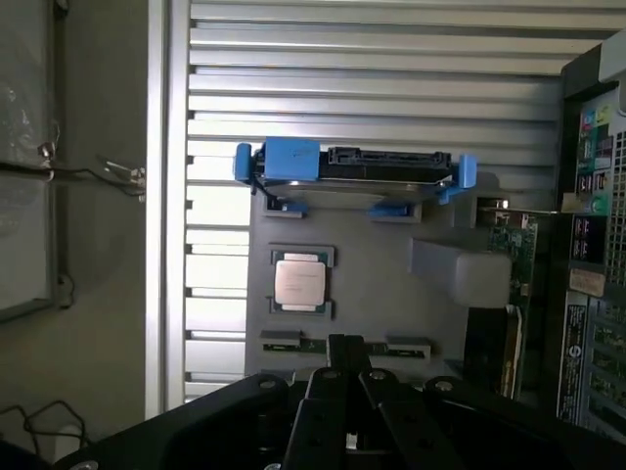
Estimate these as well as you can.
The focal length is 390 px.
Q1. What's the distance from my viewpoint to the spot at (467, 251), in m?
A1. I'd estimate 0.213 metres.

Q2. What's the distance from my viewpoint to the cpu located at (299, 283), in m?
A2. I'd estimate 0.327 metres.

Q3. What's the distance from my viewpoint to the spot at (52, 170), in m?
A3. I'd estimate 0.514 metres.

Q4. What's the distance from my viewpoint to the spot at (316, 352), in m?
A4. I'd estimate 0.321 metres.

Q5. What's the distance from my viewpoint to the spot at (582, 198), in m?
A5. I'd estimate 0.313 metres.

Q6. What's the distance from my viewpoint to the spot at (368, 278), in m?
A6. I'd estimate 0.340 metres.

